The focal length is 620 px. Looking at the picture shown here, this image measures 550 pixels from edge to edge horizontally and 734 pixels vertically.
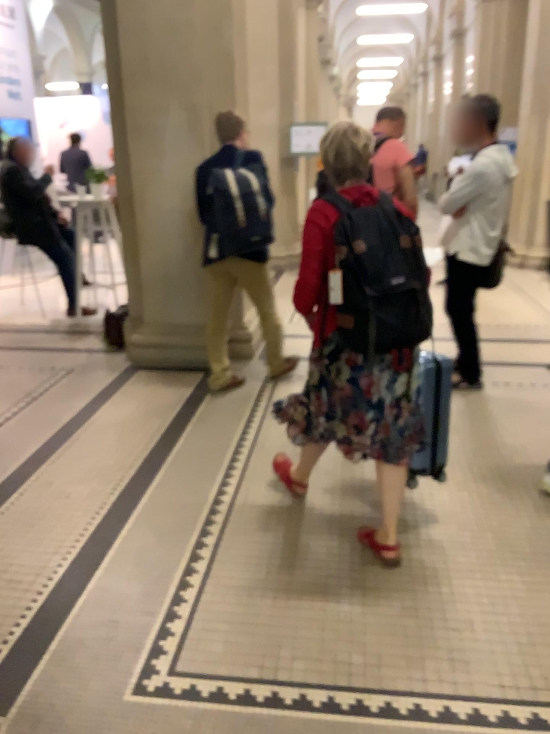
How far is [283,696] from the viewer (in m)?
1.76

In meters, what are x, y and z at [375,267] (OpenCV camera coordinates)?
(0.32, -0.32, 1.99)

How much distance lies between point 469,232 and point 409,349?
6.26 feet

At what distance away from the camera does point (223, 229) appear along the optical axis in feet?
11.9

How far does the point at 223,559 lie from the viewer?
7.78 feet

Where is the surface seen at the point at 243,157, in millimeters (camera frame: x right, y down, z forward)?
(-190, -1204, 3605)

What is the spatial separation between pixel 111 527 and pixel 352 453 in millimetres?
1064

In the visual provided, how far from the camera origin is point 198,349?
14.7ft

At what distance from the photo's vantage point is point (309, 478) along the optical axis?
288 centimetres

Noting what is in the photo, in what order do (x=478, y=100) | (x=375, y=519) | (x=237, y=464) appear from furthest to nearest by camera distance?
(x=478, y=100), (x=237, y=464), (x=375, y=519)

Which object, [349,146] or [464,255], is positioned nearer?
[349,146]

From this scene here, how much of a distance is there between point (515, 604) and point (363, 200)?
4.83ft

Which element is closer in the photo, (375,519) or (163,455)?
(375,519)

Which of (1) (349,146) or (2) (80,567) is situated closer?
(1) (349,146)

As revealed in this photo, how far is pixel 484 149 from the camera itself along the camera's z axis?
3.53m

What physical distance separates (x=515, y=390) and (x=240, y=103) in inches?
108

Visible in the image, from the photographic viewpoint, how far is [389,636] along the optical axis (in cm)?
198

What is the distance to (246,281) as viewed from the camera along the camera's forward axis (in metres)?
3.84

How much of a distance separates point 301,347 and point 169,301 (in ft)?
3.31

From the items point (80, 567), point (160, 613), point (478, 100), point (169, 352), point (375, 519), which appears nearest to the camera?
point (160, 613)

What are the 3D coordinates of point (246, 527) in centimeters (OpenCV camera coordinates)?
(-12, 67, 257)

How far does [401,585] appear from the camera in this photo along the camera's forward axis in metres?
2.22

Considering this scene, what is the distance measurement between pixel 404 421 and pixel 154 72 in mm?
3008
